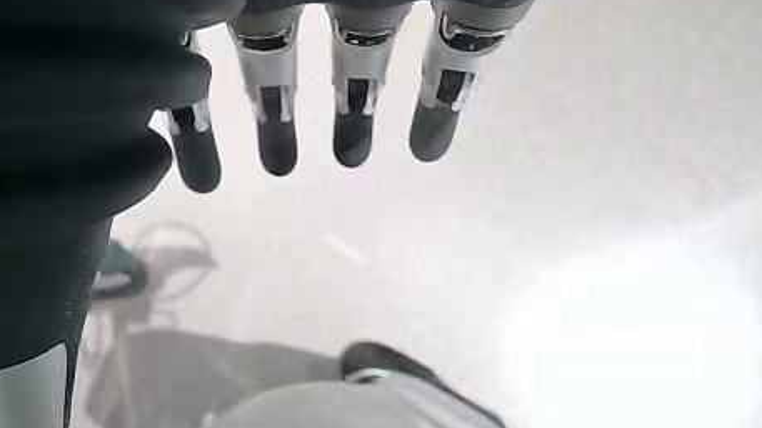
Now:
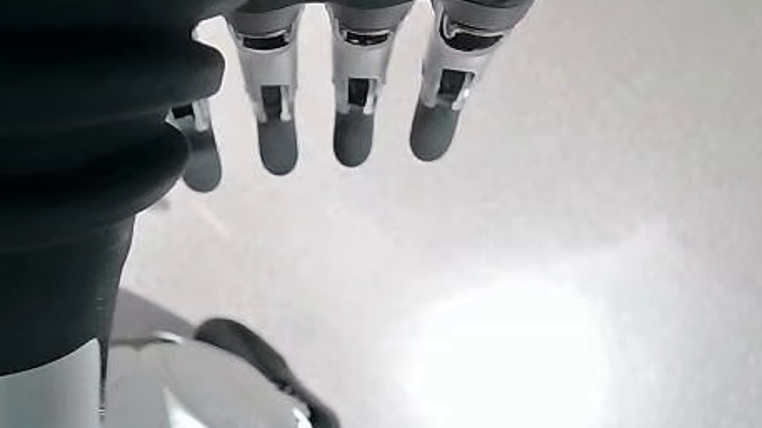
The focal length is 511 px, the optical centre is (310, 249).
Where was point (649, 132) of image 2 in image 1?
[757, 72]
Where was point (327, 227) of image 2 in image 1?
[441, 233]
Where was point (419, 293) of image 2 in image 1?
[548, 280]
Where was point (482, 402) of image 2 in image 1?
[641, 379]
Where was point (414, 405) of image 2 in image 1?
[568, 394]
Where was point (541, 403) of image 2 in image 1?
[706, 371]
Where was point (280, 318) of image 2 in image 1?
[413, 329]
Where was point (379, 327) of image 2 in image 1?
[514, 321]
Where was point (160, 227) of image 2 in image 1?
[283, 263]
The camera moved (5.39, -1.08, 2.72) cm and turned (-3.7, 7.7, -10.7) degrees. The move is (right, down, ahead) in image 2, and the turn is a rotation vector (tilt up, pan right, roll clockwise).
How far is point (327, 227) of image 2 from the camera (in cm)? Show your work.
Match in image 1: (441, 233)
Lens distortion: small
With the camera's turn undone = (441, 233) rotated by (3.7, -7.7, 10.7) degrees = (374, 219)
Shift in x = 374 − 327 = 47 px
Pixels from centre = 374 − 310 = 64 px
Depth = (focal length × move right − pixels from centre × move ahead) ÷ shift = (511 × 5.39 − 64 × 2.72) ÷ 47 = (2754.29 − 174.08) ÷ 47 = 2580.21 ÷ 47 = 54.9 cm
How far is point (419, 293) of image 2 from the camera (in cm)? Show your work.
Match in image 1: (548, 280)
Lens distortion: small
With the camera's turn undone = (548, 280) rotated by (3.7, -7.7, 10.7) degrees = (462, 281)
Shift in x = 462 − 419 = 43 px
Pixels from centre = 462 − 310 = 152 px
Depth = (focal length × move right − pixels from centre × move ahead) ÷ shift = (511 × 5.39 − 152 × 2.72) ÷ 43 = (2754.29 − 413.44) ÷ 43 = 2340.85 ÷ 43 = 54.4 cm
